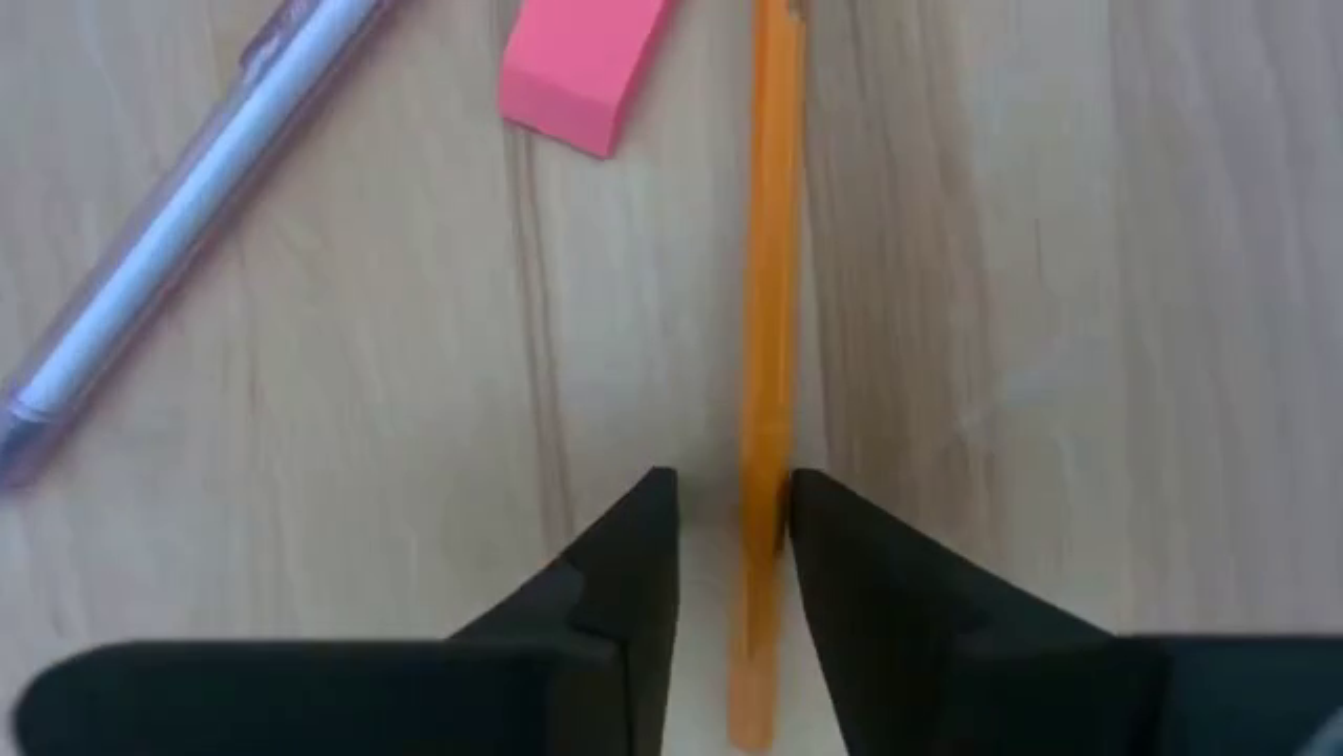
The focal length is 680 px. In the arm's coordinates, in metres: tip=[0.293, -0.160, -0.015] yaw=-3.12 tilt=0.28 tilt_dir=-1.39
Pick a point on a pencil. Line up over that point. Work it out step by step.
Pencil: pixel (769, 316)
Going straight down, the gripper lands at: (739, 502)
Gap right in the picture ≈ 0.004 m
Gap up in the picture ≈ 0.029 m
Picture right, in the arm's axes = (cos(yaw), sin(yaw)) = (cos(-3.12), sin(-3.12)) = (-1.000, -0.022)
Picture up, in the arm's axes = (-sin(yaw), cos(yaw)) = (0.022, -1.000)
Move = gap right · picture right + gap up · picture up = 0.004 · (-1.000, -0.022) + 0.029 · (0.022, -1.000) = (-0.003, -0.029) m
Goal = tip + move = (0.293, -0.160) + (-0.003, -0.029) = (0.290, -0.189) m
Length of the move = √((-0.003)² + (-0.029)²) = 0.029 m
Lined up before moving (within 0.02 m)? 0.029 ≥ 0.02, so no
